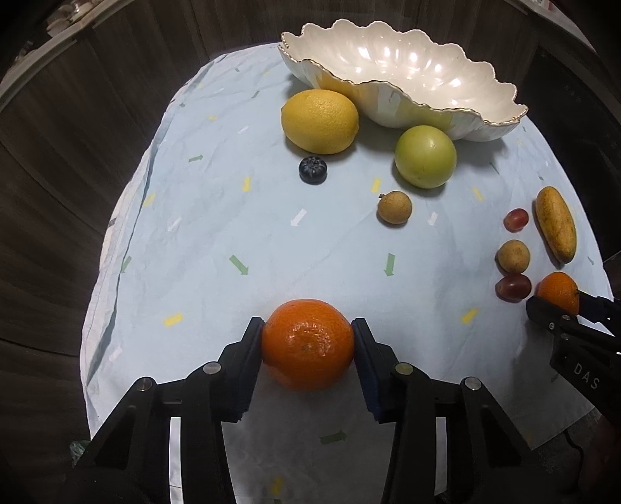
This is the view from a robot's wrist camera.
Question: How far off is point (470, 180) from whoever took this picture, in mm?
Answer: 167

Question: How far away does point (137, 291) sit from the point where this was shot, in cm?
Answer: 14.0

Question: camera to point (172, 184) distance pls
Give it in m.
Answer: 0.175

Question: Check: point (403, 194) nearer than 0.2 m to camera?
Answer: yes

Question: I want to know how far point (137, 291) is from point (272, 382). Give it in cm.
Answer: 11.5

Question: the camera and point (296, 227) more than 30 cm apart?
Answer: no

